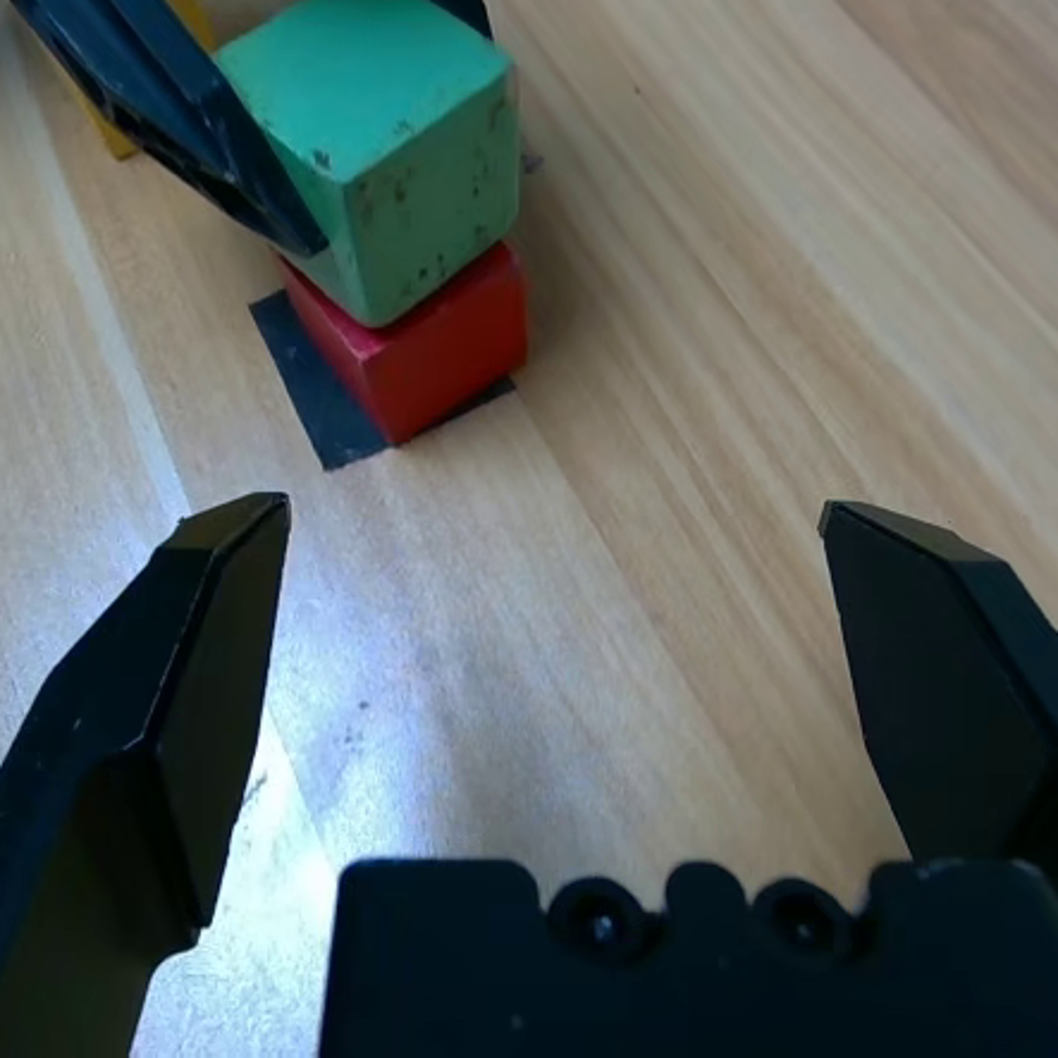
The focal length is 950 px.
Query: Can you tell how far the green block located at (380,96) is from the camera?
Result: about 16.2cm
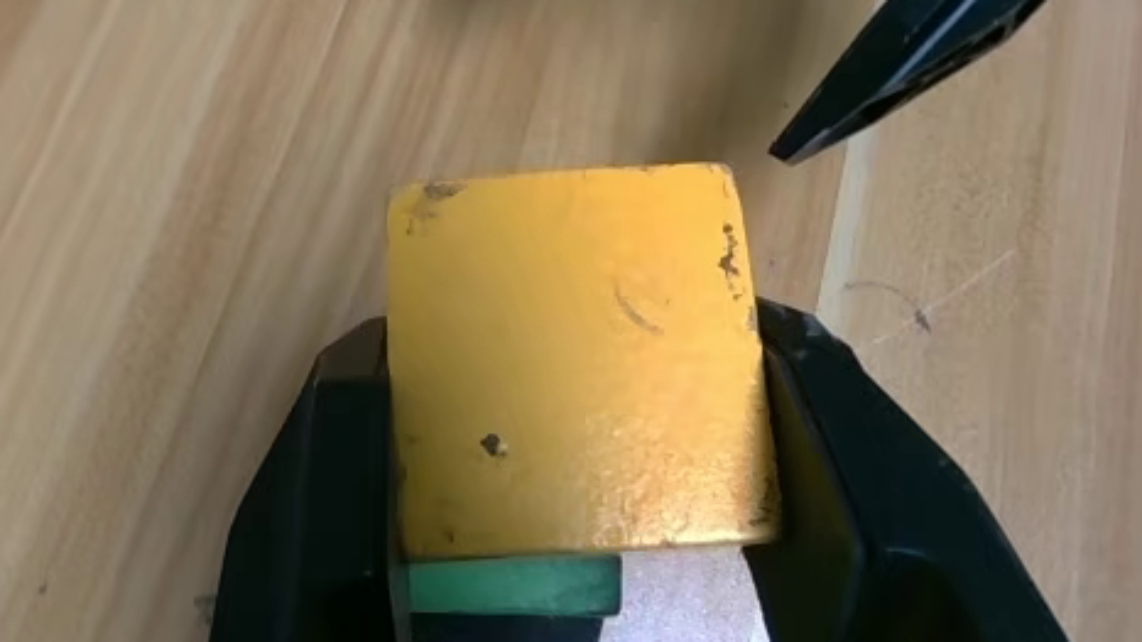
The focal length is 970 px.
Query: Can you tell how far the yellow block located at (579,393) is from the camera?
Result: about 10.4cm
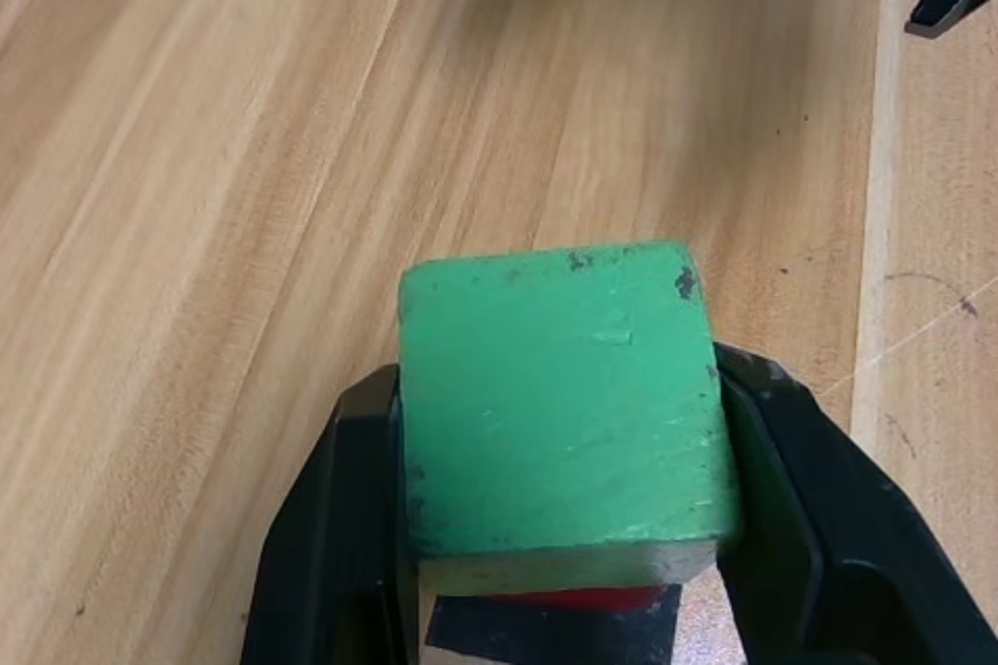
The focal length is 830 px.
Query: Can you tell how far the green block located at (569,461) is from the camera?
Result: about 10.3cm
